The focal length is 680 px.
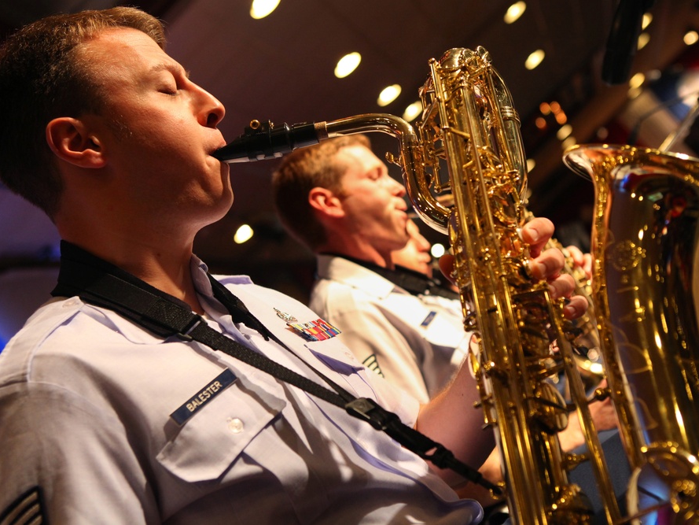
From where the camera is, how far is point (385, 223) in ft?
10.9

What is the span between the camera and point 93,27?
5.78 feet

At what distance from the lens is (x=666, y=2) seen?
7.06 meters

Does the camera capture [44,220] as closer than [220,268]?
Yes

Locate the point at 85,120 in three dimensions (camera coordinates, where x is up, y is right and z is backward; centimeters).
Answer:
(35, -64, -167)

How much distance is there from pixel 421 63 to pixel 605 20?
2593 mm

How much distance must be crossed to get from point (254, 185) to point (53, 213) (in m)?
2.69

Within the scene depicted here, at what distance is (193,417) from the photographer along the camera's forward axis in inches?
52.2

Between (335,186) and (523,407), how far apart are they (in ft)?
6.93

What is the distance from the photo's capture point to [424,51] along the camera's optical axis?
4423 mm

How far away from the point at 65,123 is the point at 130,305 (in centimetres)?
51

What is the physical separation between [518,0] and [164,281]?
4160 mm

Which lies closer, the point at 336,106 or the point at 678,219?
the point at 678,219

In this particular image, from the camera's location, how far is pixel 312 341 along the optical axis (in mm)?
1818

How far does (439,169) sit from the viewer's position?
1869mm

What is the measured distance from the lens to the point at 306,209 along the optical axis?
3425 mm

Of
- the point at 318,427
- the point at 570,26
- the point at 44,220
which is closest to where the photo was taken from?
the point at 318,427

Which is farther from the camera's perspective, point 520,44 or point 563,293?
point 520,44

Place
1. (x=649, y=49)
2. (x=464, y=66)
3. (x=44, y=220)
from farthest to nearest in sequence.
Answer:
(x=649, y=49)
(x=44, y=220)
(x=464, y=66)

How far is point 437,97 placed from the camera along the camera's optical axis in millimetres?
1816

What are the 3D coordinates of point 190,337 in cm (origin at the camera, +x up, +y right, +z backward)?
(-16, -34, -148)

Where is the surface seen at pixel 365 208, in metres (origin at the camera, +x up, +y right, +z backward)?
(0.26, 0.08, -3.32)

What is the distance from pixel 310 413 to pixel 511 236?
641 millimetres
